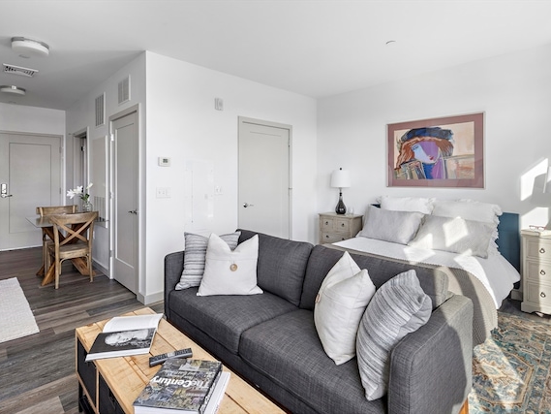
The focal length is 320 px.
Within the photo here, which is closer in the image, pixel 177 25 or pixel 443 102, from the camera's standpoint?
pixel 177 25

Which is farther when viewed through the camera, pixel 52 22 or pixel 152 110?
pixel 152 110

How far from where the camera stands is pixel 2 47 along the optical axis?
10.9 ft

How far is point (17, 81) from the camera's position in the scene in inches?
177

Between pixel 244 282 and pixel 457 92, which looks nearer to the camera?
pixel 244 282

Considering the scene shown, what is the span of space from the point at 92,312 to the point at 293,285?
2.21m

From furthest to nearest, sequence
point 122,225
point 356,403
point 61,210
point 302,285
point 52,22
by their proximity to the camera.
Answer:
point 61,210 > point 122,225 > point 52,22 > point 302,285 > point 356,403

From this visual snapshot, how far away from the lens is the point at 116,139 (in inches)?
160

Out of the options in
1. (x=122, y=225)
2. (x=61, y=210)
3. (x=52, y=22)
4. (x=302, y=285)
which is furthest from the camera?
(x=61, y=210)

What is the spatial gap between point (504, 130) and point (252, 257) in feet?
10.2

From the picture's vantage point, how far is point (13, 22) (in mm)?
2810

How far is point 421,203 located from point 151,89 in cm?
330

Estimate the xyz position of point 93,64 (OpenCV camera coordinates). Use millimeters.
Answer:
(-2120, -1659, 3794)

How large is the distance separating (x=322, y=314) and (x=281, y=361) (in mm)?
295

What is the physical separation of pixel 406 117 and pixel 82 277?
15.6ft

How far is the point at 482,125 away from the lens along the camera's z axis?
3588 mm

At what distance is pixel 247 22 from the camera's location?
2.76 meters

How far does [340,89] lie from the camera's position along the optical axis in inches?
187

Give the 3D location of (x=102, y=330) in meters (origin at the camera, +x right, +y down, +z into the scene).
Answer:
(-0.96, 0.68, 1.80)

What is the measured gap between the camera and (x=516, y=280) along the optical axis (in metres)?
3.02

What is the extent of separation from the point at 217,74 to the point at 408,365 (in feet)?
12.4

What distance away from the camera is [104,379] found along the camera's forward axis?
1419 millimetres

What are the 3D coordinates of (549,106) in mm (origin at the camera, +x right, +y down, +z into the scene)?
(2738, -1006, 3175)
